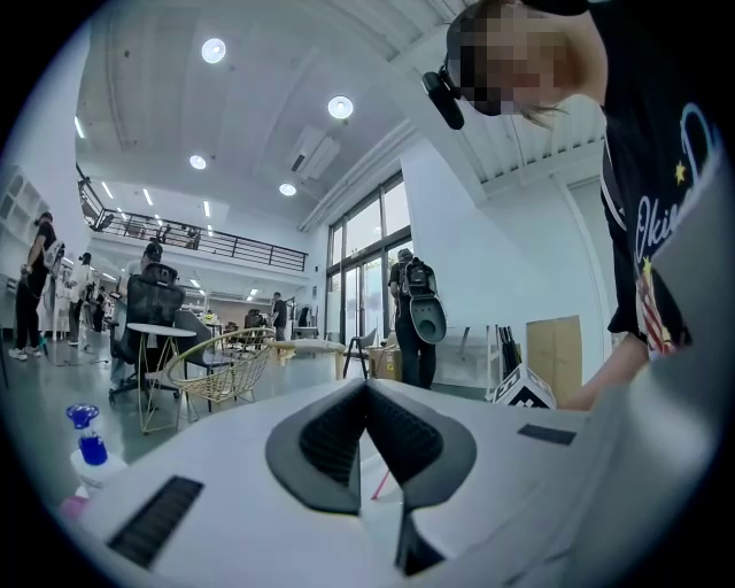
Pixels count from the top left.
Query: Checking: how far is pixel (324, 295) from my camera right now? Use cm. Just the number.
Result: 549
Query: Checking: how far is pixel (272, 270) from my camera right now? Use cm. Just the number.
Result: 546
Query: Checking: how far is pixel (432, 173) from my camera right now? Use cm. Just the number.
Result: 271
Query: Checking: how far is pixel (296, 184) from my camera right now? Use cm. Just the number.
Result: 505
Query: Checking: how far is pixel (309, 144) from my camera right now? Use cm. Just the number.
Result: 352
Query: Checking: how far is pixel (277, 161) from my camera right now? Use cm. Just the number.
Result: 413
